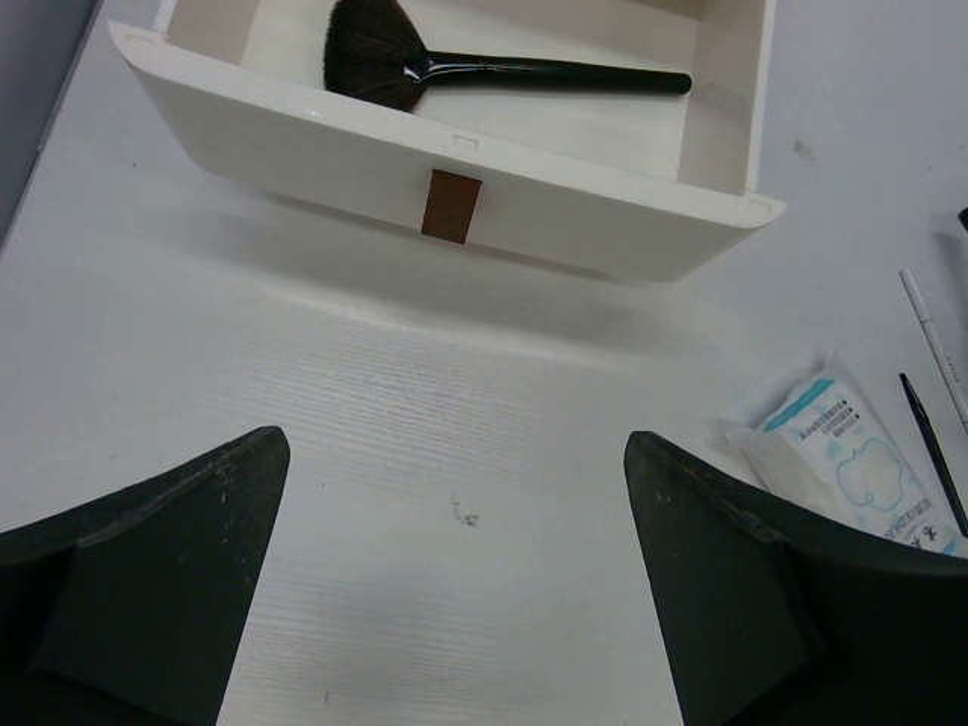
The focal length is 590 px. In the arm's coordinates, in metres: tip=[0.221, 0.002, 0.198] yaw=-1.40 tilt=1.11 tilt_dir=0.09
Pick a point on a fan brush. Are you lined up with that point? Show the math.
Fan brush: at (454, 61)
Where the gripper would land if it went straight down: (411, 475)
Error right in the image ≈ 0.009 m
Error up in the image ≈ 0.196 m
Image right, in the arm's axes = (cos(yaw), sin(yaw)) = (cos(-1.40), sin(-1.40)) = (0.170, -0.985)
Image up, in the arm's axes = (-sin(yaw), cos(yaw)) = (0.985, 0.170)
Move = error right * image right + error up * image up = 0.009 * (0.170, -0.985) + 0.196 * (0.985, 0.170) = (0.195, 0.024) m
Target = tip + move = (0.221, 0.002) + (0.195, 0.024) = (0.416, 0.026) m
Distance to move = sqrt(0.195^2 + 0.024^2) = 0.196 m
Lined up (within 0.02 m)? 0.196 >= 0.02, so no
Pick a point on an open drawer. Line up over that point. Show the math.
Open drawer: at (605, 227)
Where the gripper would land if it went straight down: (411, 475)
Error right in the image ≈ 0.073 m
Error up in the image ≈ 0.102 m
Image right, in the arm's axes = (cos(yaw), sin(yaw)) = (cos(-1.40), sin(-1.40)) = (0.170, -0.985)
Image up, in the arm's axes = (-sin(yaw), cos(yaw)) = (0.985, 0.170)
Move = error right * image right + error up * image up = 0.073 * (0.170, -0.985) + 0.102 * (0.985, 0.170) = (0.113, -0.055) m
Target = tip + move = (0.221, 0.002) + (0.113, -0.055) = (0.334, -0.053) m
Distance to move = sqrt(0.113^2 + (-0.055)^2) = 0.126 m
Lined up before the move (within 0.02 m)? 0.126 >= 0.02, so no
